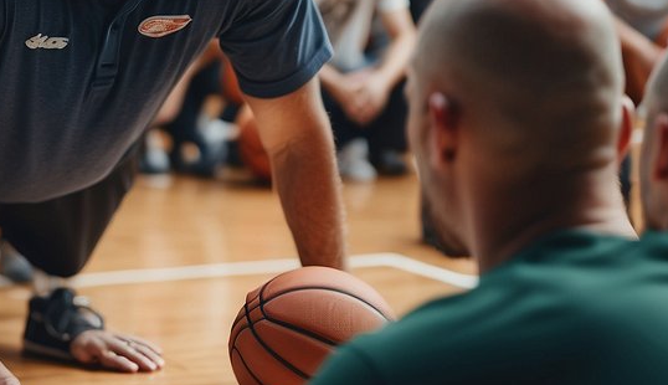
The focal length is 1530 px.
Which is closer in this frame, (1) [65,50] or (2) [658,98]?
(2) [658,98]

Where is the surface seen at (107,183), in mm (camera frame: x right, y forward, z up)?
(-534, 3580, 22)

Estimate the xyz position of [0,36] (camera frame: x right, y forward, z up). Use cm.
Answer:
(-63, 286, 30)

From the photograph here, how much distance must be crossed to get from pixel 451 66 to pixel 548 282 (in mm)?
251

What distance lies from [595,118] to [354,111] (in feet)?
15.4

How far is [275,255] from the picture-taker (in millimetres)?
4798

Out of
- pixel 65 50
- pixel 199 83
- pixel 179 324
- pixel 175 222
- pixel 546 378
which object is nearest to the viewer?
pixel 546 378

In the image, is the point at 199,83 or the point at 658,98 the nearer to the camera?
the point at 658,98

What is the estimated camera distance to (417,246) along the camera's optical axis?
5071 mm

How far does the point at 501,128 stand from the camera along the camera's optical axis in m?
1.54

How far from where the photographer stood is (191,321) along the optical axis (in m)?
3.90

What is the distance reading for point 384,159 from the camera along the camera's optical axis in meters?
6.78

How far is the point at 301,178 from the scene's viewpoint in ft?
10.3

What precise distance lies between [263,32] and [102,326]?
84 centimetres

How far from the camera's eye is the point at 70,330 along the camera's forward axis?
3425 millimetres

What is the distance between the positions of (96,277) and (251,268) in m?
0.48

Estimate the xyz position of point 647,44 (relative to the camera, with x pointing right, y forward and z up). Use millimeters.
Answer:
(1151, 5656, 547)

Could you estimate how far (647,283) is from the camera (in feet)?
4.74

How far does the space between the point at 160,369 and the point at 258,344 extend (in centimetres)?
56

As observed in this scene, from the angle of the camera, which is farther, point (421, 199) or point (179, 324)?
point (421, 199)

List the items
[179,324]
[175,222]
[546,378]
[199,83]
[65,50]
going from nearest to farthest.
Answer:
1. [546,378]
2. [65,50]
3. [179,324]
4. [175,222]
5. [199,83]

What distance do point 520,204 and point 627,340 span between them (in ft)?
0.69

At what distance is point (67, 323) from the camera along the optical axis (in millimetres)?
3433
